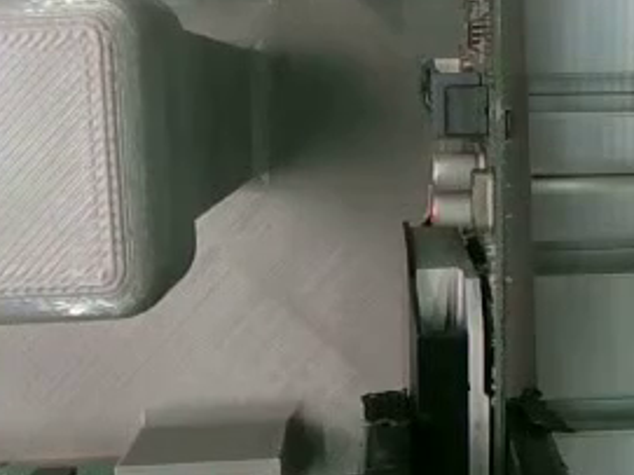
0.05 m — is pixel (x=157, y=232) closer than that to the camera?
No
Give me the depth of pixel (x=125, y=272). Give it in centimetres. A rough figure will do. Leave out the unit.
8
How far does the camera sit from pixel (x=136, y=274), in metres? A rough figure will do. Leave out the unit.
0.08
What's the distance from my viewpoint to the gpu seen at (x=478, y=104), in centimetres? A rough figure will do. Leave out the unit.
14
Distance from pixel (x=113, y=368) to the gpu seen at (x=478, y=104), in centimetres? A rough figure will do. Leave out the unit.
13
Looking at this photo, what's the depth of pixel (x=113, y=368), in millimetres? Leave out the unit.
230
